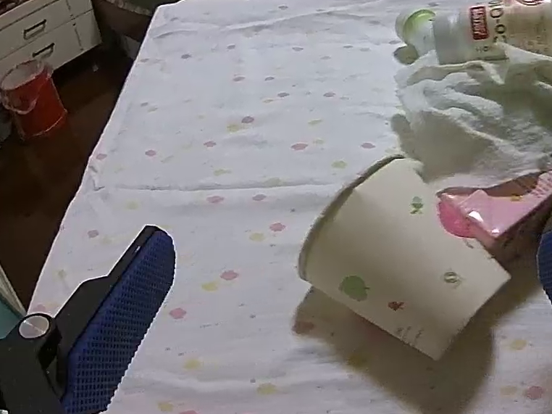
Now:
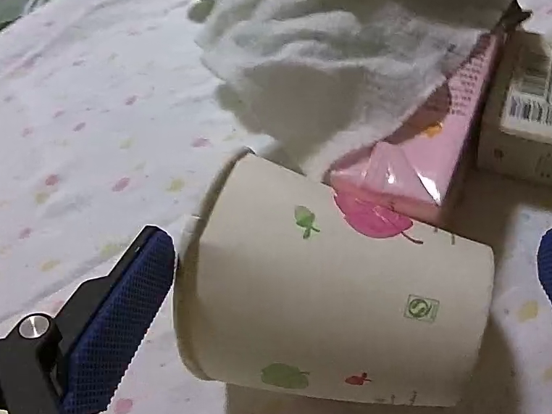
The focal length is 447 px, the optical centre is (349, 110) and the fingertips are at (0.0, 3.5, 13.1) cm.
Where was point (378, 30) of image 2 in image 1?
[512, 123]
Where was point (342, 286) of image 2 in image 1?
[418, 246]
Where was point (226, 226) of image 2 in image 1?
[375, 188]
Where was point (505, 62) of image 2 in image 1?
out of view
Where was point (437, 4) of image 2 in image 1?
out of view
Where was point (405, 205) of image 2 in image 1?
[475, 229]
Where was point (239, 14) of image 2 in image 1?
[432, 74]
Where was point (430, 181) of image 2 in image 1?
[497, 225]
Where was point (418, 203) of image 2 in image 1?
[483, 232]
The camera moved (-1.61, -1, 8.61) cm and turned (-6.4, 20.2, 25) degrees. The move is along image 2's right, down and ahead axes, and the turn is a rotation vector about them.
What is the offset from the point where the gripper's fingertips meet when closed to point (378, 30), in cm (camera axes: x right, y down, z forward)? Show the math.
In image 1: (512, 123)
Lens distortion: too large to triangulate
Estimated depth ≈ 16.7 cm
Right of the camera = (x − centre x) × depth / focal length = (378 − 349) × 16.7 / 447 = 1.1 cm
Down from the camera = (y − centre y) × depth / focal length = (30 − 110) × 16.7 / 447 = -3.0 cm
Offset = (right, down, depth) − fingertips = (1.1, -3.0, 16.7) − (0.0, 3.5, 13.1) = (1.1, -6.5, 3.6) cm
Would closing now pinch that exact spot? no
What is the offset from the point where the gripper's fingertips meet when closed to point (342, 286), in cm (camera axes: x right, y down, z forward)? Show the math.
In image 1: (418, 246)
Lens distortion: small
Without the rotation = (418, 246) rotated by (6.4, -20.2, -25) degrees = (303, 186)
Disparity in y = 186 − 286 = -100 px
Pixels from centre = 186 − 110 = 76 px
Depth = (focal length × move down − pixels from centre × move ahead) / disparity = (447 × (-1) − 76 × 8.61) / (-100) = (-447 − 654.36) / (-100) = -1101.36 / (-100) = 11.0 cm
Right of the camera ≈ -0.2 cm
Down from the camera ≈ 4.6 cm
Offset = (right, down, depth) − fingertips = (-0.2, 4.6, 11.0) − (0.0, 3.5, 13.1) = (-0.2, 1.1, -2.1) cm
Would closing now pinch that exact spot? yes
